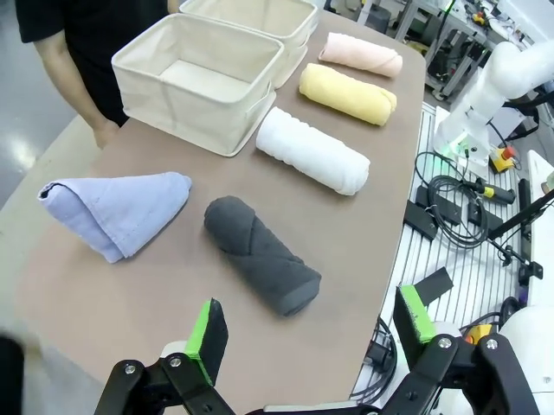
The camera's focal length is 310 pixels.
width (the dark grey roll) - 7.3 centimeters
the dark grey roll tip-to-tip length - 20.8 centimeters
